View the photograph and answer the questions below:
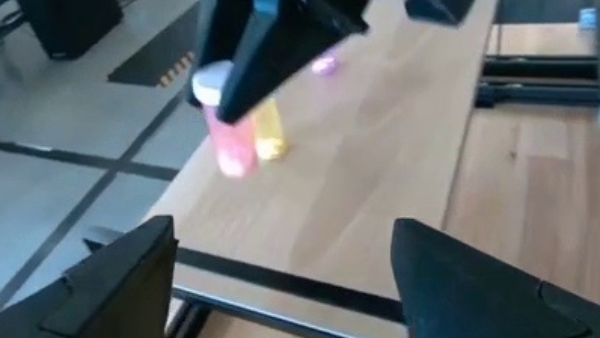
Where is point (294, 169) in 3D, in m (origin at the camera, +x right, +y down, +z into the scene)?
(-0.005, 0.000, 0.350)

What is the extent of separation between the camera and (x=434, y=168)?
0.326m

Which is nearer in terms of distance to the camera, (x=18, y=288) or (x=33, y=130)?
(x=18, y=288)

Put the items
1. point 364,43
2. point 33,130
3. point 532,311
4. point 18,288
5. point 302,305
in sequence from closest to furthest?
1. point 532,311
2. point 302,305
3. point 364,43
4. point 18,288
5. point 33,130

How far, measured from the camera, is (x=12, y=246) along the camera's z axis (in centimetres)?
185.6

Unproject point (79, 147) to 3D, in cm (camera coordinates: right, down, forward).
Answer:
(-110.1, -10.8, 232.7)

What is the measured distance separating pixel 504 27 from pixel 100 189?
69.94 inches

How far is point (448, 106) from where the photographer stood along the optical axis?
0.369 m

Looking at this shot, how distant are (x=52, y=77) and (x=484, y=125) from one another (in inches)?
121.66

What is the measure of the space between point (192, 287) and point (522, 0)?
7.950ft

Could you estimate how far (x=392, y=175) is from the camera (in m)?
0.326

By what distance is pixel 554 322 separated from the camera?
6.8 cm

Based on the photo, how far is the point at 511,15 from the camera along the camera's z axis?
2.208m

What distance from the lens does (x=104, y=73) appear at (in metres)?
2.907

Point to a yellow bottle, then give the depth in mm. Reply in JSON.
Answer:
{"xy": [272, 132], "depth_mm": 356}

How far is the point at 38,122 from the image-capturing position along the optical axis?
2.589m

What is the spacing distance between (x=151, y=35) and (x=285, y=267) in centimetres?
319.9

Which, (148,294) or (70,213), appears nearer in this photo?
(148,294)
